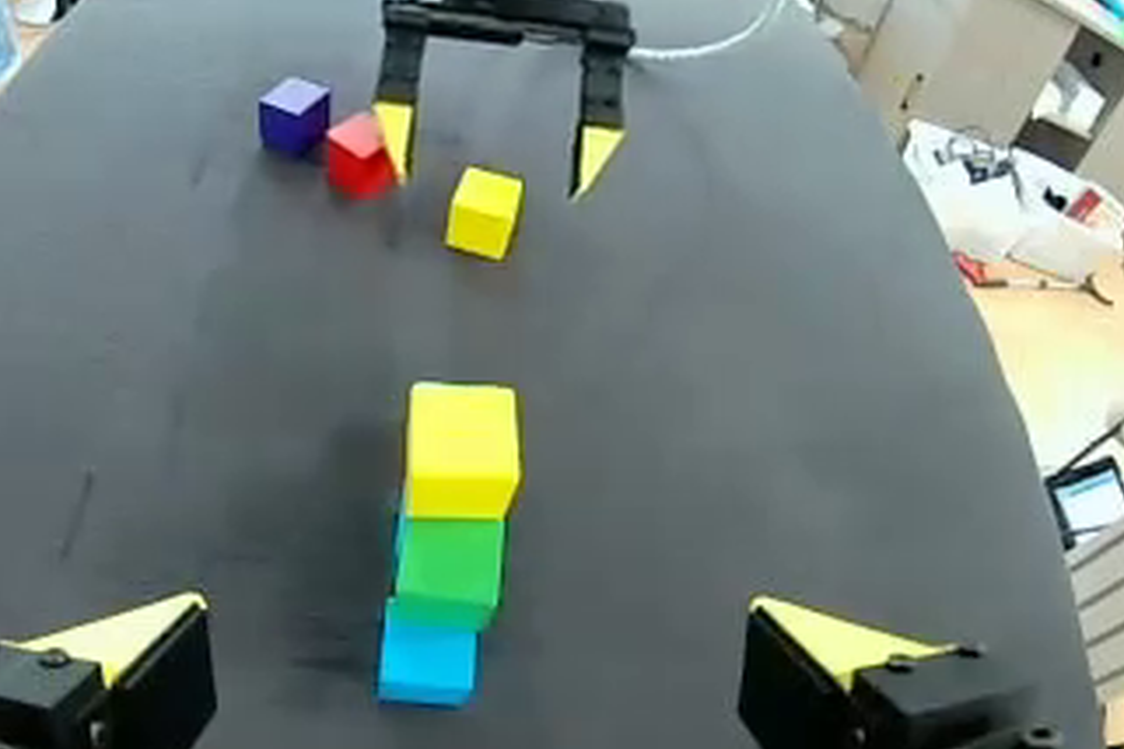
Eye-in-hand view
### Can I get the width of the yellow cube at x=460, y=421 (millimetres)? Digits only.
31

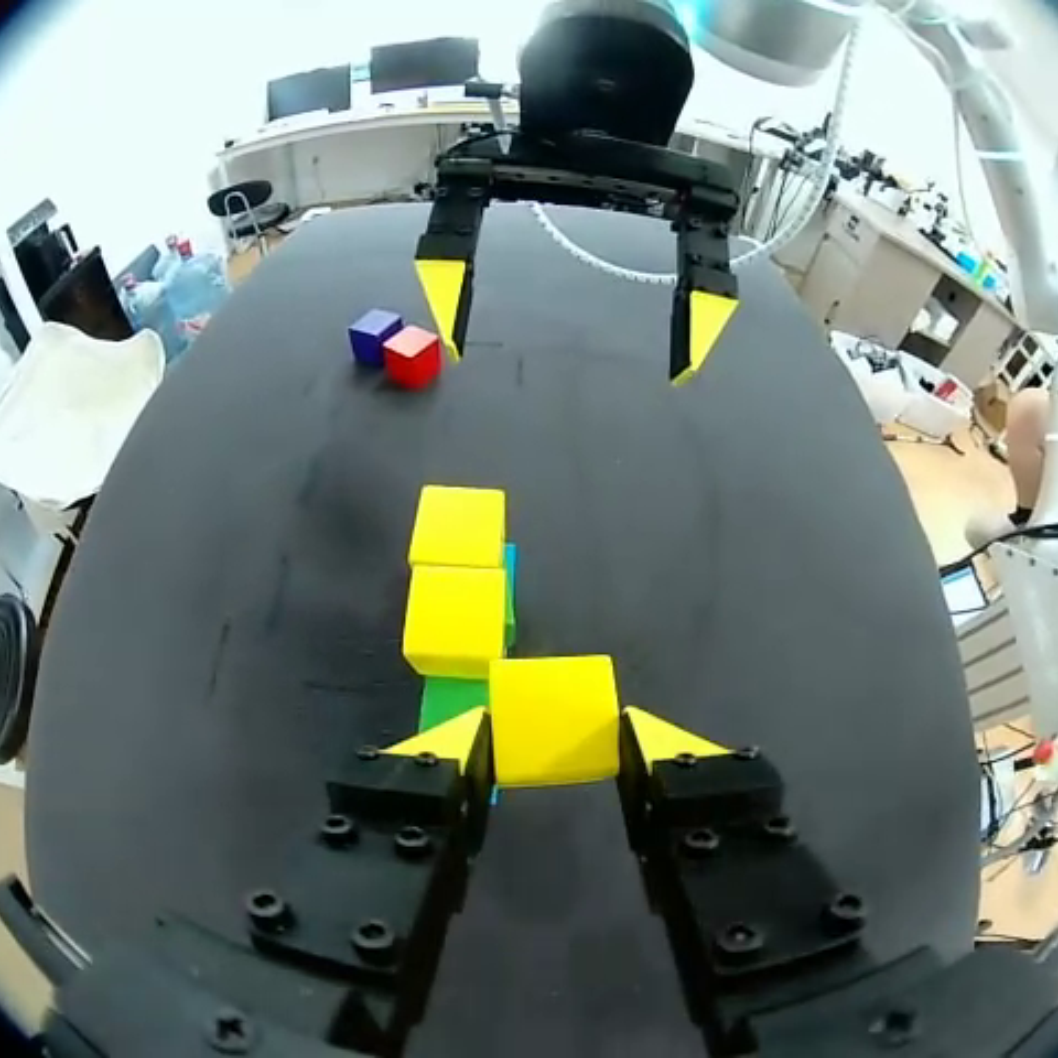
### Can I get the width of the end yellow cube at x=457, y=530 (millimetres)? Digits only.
31

